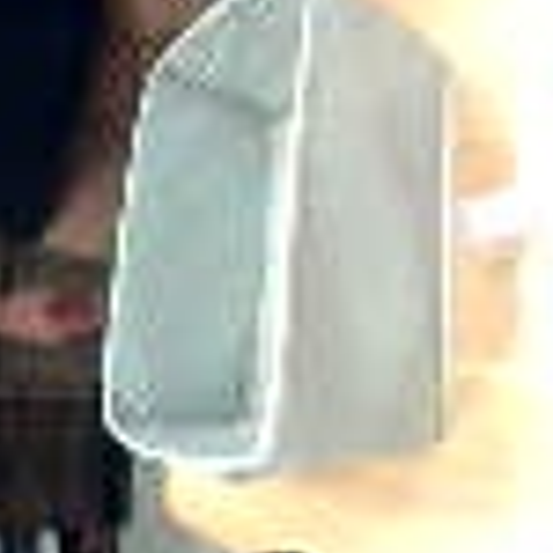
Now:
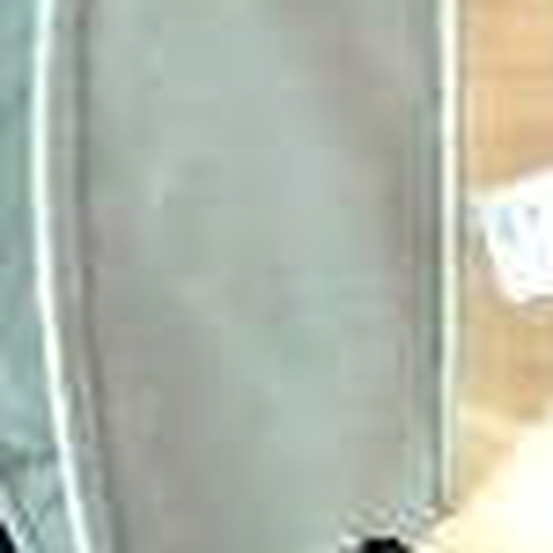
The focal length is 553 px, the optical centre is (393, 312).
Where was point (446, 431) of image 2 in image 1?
[446, 377]
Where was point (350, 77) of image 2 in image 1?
[405, 174]
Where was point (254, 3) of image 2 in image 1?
[370, 134]
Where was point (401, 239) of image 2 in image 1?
[425, 258]
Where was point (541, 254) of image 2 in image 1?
[491, 225]
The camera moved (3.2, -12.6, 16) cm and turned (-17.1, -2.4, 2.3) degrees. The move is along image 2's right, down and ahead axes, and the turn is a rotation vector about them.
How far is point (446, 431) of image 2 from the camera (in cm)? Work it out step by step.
In image 1: (446, 377)
Lens distortion: small
With the camera's turn undone = (446, 377) rotated by (17.1, 2.4, -2.3) degrees = (470, 208)
Disparity in y = 208 − 431 = -223 px
Pixels from centre = 208 − 312 = -104 px
Depth = (focal length × move down − pixels from centre × move ahead) ÷ disparity = (553 × (-12.6) − (-104) × 16) ÷ (-223) = (-6967.8 − (-1664)) ÷ (-223) = -5303.8 ÷ (-223) = 23.8 cm
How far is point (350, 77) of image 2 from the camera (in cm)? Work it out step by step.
In image 1: (405, 174)
Lens distortion: too large to triangulate
Depth ≈ 17.5 cm
